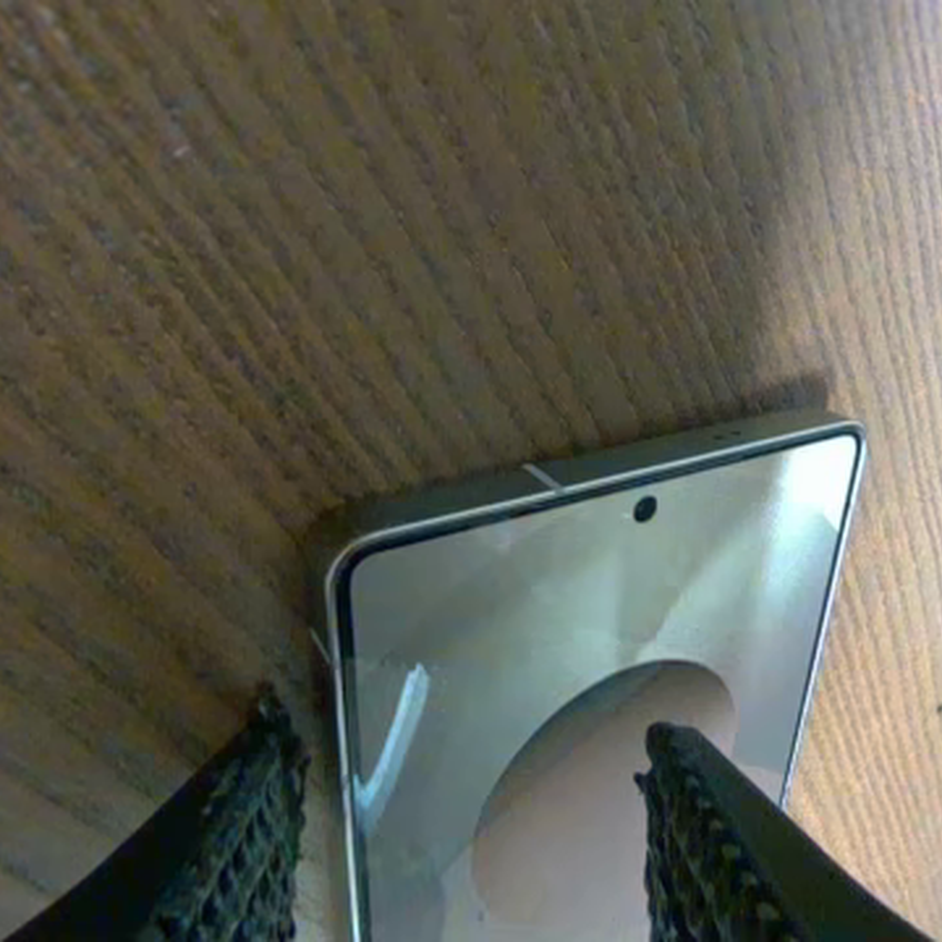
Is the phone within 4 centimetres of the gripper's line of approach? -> Yes
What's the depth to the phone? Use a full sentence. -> The phone sits 9.7 centimetres from the camera.
